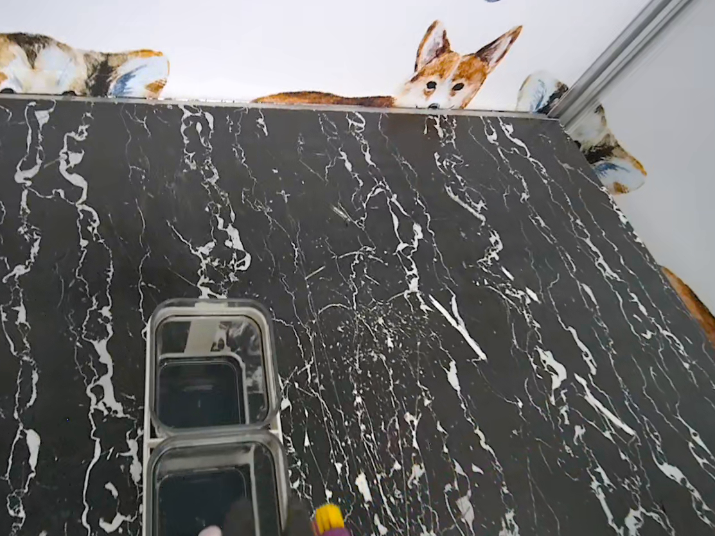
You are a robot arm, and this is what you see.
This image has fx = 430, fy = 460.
How far from the camera would you say pixel <347, 192> is (cm)? Answer: around 51.0 centimetres
Need depth of pixel <60, 228> from the camera. I need it in cm. Answer: around 34.5 centimetres
What's the range from the camera to pixel <374, 408> (cm)? Answer: around 39.2 centimetres
Is pixel <620, 36> farther from the camera than pixel <135, 293>, or is it the other way around? Answer: pixel <620, 36>
For this image, is the camera closer to pixel <689, 231> or not, when compared with pixel <44, 10>? Answer: no
Give the 3D distance separating pixel <620, 36> and pixel <44, 10>. I need it in cm. Answer: around 75.4 centimetres
Determine the distance from pixel <135, 293> to pixel <374, 408>. I need it in cm. Answer: around 23.2 centimetres
